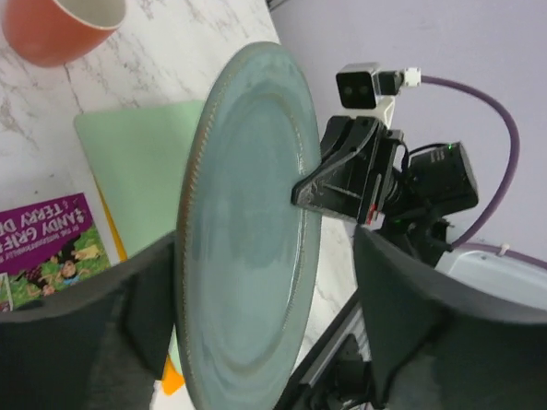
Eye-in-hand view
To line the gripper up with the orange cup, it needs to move seventeen centimetres left.
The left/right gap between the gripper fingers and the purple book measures twenty centimetres left.
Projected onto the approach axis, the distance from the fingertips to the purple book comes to seven centimetres.
